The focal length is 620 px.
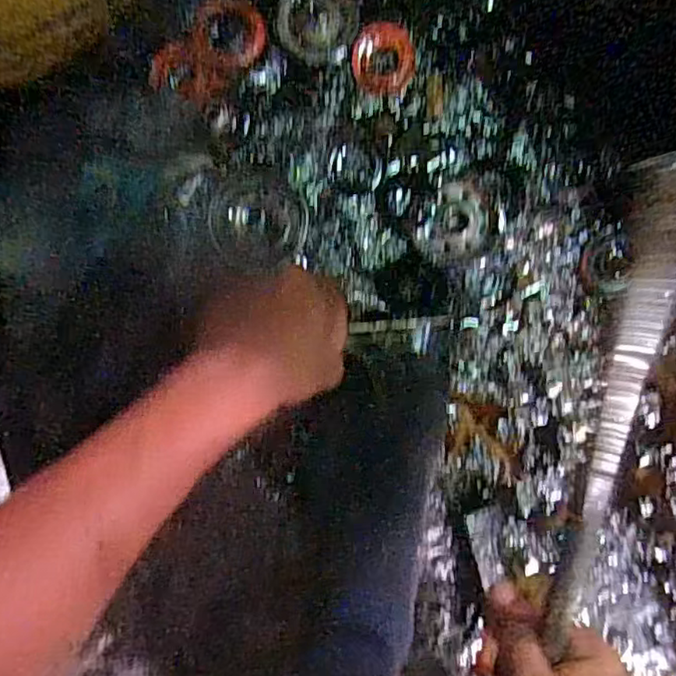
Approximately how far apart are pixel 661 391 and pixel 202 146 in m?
0.410

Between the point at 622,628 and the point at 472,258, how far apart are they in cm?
33.7

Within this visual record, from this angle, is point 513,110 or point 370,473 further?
point 513,110

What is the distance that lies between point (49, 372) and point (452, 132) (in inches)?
13.18

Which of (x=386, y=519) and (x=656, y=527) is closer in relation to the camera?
(x=386, y=519)

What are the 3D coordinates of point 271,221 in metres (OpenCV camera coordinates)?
(-0.051, -0.088, 0.473)

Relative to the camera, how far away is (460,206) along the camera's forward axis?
474 mm

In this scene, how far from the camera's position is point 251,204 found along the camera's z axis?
0.472 m

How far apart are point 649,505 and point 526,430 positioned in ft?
0.410

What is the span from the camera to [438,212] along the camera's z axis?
476 mm

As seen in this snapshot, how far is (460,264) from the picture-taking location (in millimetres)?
483

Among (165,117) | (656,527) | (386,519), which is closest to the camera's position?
(386,519)

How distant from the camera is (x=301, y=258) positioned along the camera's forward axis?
475mm

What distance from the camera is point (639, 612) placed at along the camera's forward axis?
52.6cm

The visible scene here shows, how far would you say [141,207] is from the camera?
45.3 centimetres

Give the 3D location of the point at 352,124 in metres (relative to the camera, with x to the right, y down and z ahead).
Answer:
(0.011, -0.161, 0.470)

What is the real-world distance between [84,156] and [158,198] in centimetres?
5.6

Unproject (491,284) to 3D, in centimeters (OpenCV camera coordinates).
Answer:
(12.1, -4.2, 48.8)

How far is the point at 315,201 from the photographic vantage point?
0.474m

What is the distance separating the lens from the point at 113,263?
0.442 meters

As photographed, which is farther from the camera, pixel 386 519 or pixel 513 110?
pixel 513 110

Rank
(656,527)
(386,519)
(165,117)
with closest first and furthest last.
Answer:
1. (386,519)
2. (165,117)
3. (656,527)

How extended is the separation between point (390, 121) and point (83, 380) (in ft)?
0.952
